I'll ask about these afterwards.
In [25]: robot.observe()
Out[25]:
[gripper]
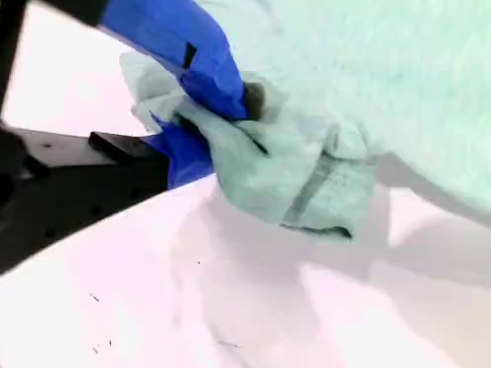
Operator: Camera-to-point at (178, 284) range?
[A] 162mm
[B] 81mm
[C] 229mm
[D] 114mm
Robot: [A] 162mm
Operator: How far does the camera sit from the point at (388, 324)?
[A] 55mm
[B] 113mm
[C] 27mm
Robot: [B] 113mm
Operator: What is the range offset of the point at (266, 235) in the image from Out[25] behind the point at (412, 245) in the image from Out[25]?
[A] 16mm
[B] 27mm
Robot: [B] 27mm
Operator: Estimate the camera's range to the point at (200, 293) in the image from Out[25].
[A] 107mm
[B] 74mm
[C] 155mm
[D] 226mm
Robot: [C] 155mm
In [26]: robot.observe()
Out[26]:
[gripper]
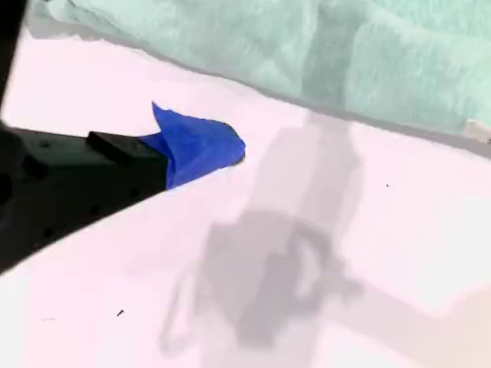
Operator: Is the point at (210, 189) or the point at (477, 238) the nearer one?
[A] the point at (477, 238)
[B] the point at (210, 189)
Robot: [A] the point at (477, 238)
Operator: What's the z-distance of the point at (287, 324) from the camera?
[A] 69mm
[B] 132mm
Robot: [B] 132mm
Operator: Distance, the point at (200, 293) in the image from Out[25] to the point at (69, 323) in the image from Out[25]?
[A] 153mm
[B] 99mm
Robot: [B] 99mm
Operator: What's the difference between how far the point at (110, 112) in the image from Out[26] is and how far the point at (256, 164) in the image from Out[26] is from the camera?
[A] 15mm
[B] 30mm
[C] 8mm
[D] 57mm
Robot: [D] 57mm
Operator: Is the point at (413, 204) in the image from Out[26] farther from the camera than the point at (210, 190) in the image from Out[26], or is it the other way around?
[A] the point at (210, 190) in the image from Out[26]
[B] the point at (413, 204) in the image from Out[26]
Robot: [A] the point at (210, 190) in the image from Out[26]
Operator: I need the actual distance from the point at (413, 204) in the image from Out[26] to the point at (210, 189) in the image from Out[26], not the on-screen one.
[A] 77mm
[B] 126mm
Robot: [A] 77mm
